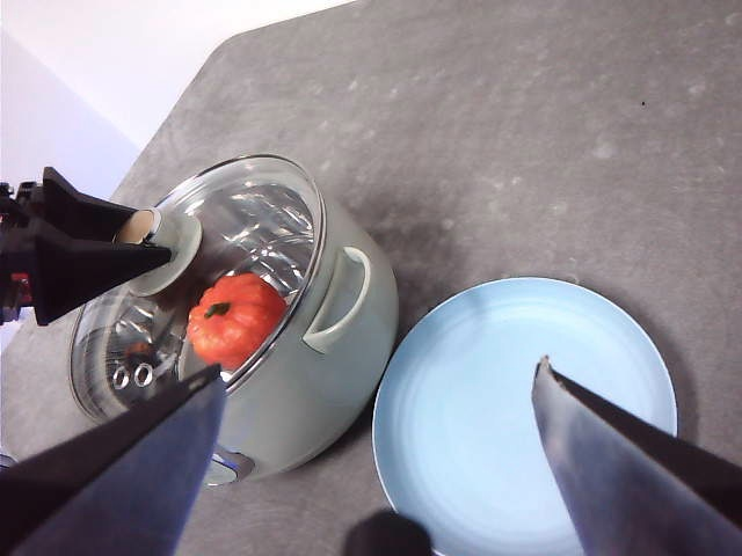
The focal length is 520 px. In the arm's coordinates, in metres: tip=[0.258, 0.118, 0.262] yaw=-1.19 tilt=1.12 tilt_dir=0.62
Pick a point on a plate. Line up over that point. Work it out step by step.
Plate: pixel (523, 393)
Going straight down, the gripper lands: below the picture
Error right in the picture ≈ 0.001 m
Error up in the picture ≈ 0.110 m
Picture right, in the arm's axes = (cos(yaw), sin(yaw)) = (cos(-1.19), sin(-1.19)) = (0.372, -0.928)
Picture up, in the arm's axes = (-sin(yaw), cos(yaw)) = (0.928, 0.372)
Move = error right × picture right + error up × picture up = 0.001 × (0.372, -0.928) + 0.110 × (0.928, 0.372) = (0.102, 0.040) m
Target = tip + move = (0.258, 0.118) + (0.102, 0.040) = (0.360, 0.158) m
Distance to move = √(0.102² + 0.040²) = 0.110 m
Lined up to begin with (within 0.02 m)? 0.110 ≥ 0.02, so no
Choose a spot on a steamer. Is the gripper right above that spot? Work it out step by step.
Steamer: pixel (335, 370)
Going straight down, the gripper lands: below the picture
Error right in the picture ≈ -0.112 m
Error up in the picture ≈ 0.117 m
Picture right, in the arm's axes = (cos(yaw), sin(yaw)) = (cos(-1.19), sin(-1.19)) = (0.372, -0.928)
Picture up, in the arm's axes = (-sin(yaw), cos(yaw)) = (0.928, 0.372)
Move = error right × picture right + error up × picture up = -0.112 × (0.372, -0.928) + 0.117 × (0.928, 0.372) = (0.067, 0.147) m
Target = tip + move = (0.258, 0.118) + (0.067, 0.147) = (0.325, 0.265) m
Distance to move = √(0.067² + 0.147²) = 0.162 m
Lined up (within 0.02 m)? 0.162 ≥ 0.02, so no
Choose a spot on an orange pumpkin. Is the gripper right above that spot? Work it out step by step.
Orange pumpkin: pixel (234, 321)
Going straight down, the gripper lands: below the picture
Error right in the picture ≈ -0.192 m
Error up in the picture ≈ 0.166 m
Picture right, in the arm's axes = (cos(yaw), sin(yaw)) = (cos(-1.19), sin(-1.19)) = (0.372, -0.928)
Picture up, in the arm's axes = (-sin(yaw), cos(yaw)) = (0.928, 0.372)
Move = error right × picture right + error up × picture up = -0.192 × (0.372, -0.928) + 0.166 × (0.928, 0.372) = (0.083, 0.240) m
Target = tip + move = (0.258, 0.118) + (0.083, 0.240) = (0.341, 0.358) m
Distance to move = √(0.083² + 0.240²) = 0.254 m
Lined up (within 0.02 m)? 0.254 ≥ 0.02, so no
